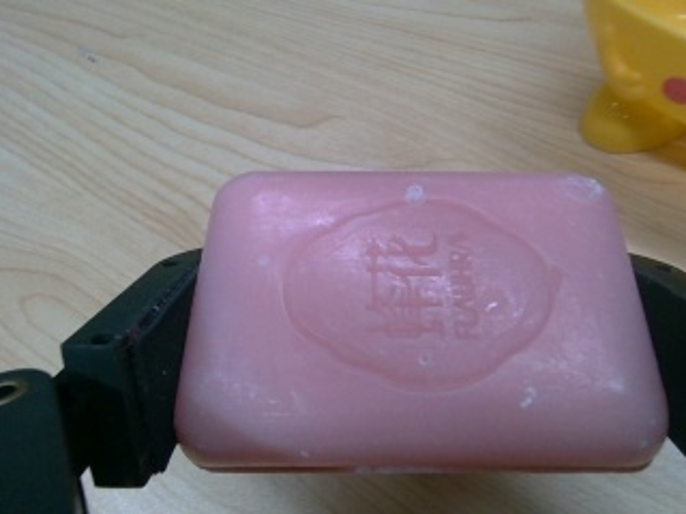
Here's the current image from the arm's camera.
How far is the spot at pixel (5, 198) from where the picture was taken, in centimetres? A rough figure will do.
20 cm.
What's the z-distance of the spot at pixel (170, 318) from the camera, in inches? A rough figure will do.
3 in.
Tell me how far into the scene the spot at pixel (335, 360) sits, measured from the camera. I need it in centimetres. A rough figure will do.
7 cm.
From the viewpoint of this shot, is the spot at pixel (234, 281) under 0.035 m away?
No.
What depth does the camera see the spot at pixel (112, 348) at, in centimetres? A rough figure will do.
6 cm.
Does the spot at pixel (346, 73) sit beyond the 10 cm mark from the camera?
Yes.
